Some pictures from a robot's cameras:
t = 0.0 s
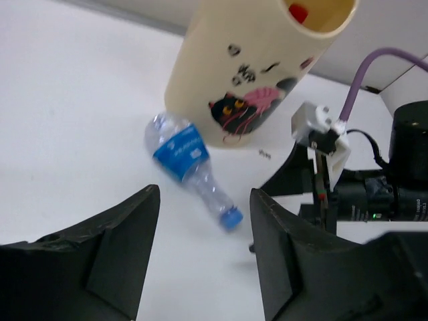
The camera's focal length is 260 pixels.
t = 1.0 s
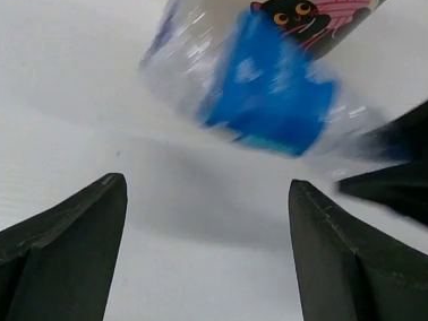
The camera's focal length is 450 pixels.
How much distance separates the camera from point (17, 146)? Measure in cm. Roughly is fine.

36

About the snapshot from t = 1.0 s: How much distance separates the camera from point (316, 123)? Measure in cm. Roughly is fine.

24

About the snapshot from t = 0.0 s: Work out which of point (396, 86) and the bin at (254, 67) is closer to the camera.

bin at (254, 67)

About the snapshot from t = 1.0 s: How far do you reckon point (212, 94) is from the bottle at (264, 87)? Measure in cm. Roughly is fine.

3

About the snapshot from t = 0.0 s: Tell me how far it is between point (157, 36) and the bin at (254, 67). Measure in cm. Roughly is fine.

35

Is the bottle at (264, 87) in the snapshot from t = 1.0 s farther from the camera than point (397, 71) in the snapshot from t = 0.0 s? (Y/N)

N

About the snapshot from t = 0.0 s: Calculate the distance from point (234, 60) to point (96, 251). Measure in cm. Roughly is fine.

32

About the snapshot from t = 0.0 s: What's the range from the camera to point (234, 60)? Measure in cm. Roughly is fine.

34

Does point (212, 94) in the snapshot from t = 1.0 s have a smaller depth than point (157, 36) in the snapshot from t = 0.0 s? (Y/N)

Y

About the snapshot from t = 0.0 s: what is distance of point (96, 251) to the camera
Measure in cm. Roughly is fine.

7

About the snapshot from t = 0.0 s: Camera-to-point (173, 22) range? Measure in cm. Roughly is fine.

62

